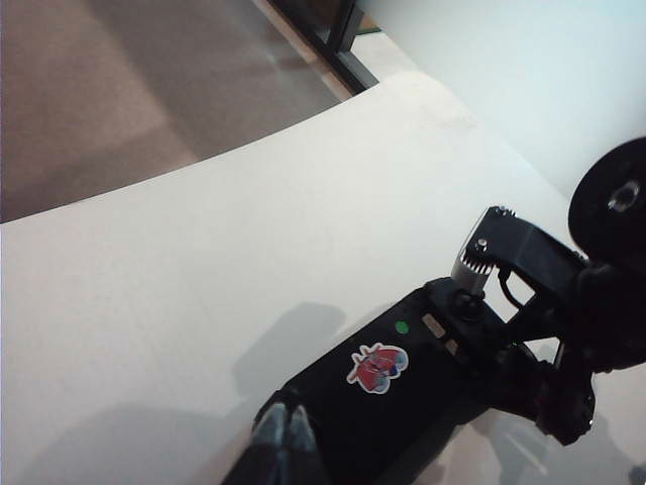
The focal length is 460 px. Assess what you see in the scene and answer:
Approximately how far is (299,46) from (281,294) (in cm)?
169.7

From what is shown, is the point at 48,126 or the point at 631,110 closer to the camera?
the point at 631,110

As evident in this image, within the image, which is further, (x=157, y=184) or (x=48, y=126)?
(x=48, y=126)

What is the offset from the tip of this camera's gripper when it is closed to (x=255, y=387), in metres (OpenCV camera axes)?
(-0.044, 0.063, 0.228)

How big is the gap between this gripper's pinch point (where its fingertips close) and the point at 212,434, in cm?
23.1

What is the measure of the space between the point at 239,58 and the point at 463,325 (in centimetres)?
158.8

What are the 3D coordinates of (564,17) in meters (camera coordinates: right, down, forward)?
(0.550, -0.533, 1.085)

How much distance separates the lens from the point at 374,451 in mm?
293

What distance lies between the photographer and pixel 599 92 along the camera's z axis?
1078mm

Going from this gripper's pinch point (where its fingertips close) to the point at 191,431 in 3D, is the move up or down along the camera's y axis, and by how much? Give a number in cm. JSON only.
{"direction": "down", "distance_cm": 8.3}

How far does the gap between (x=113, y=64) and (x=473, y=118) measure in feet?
4.344

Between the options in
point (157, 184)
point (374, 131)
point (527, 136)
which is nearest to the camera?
point (157, 184)

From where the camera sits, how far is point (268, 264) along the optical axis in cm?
38.0

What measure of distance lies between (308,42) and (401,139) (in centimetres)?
153.5

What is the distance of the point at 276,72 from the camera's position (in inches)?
67.49

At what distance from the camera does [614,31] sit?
3.308 feet

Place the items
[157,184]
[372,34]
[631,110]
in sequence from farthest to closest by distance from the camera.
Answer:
[372,34] > [631,110] > [157,184]

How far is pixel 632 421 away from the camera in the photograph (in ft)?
1.334

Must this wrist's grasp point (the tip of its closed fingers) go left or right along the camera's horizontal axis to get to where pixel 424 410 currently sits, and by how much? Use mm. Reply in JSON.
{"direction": "right", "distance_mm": 74}

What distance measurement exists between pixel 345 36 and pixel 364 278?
5.197 ft

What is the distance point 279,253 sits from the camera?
0.390 m

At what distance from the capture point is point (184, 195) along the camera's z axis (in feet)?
1.281

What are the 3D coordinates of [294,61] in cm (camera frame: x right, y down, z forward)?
(-14.5, -70.9, 178.4)

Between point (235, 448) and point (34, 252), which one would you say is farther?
point (34, 252)

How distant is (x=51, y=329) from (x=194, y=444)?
12.0 centimetres

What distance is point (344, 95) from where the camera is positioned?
176.4cm

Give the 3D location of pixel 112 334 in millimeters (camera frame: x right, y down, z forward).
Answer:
(-149, 62, 313)
